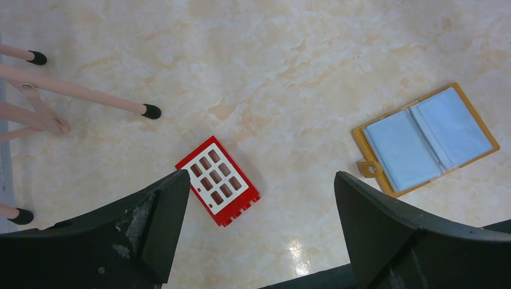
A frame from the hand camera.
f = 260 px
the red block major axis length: 4 inches
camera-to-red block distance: 13 inches
